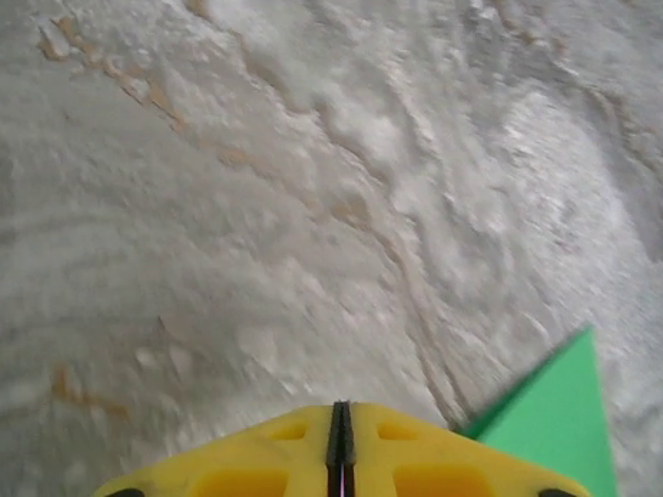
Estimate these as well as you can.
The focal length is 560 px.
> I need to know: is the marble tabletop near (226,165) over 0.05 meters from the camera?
yep
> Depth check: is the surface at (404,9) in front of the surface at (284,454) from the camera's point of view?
nope
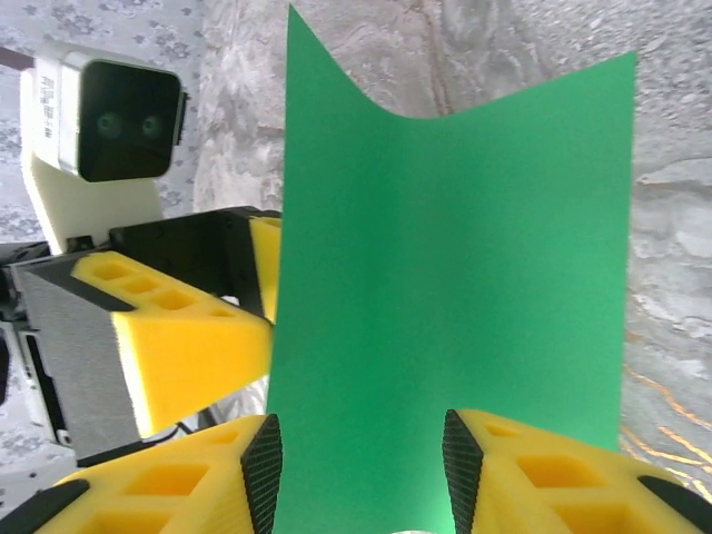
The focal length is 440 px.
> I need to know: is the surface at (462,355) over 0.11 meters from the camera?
yep
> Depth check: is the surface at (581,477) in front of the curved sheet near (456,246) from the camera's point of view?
yep
